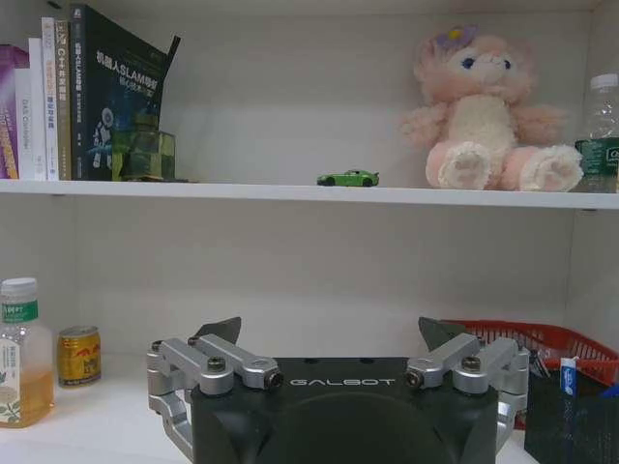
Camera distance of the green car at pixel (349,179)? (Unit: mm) Around 496 millimeters
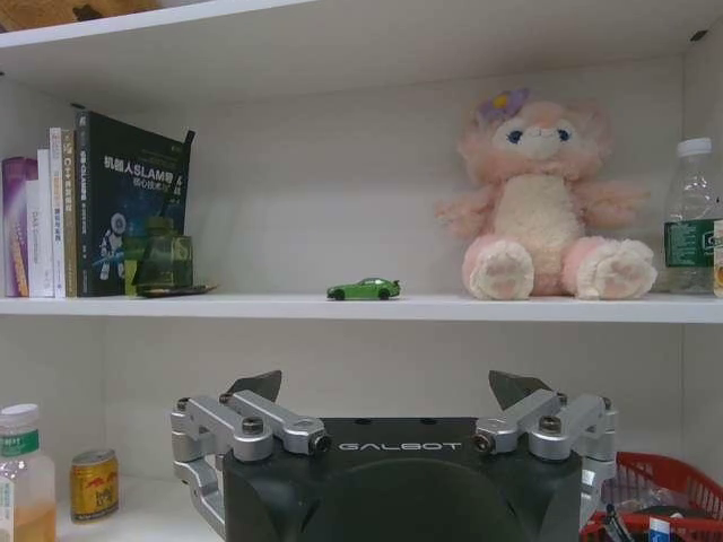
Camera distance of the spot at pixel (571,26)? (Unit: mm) Around 529 millimeters
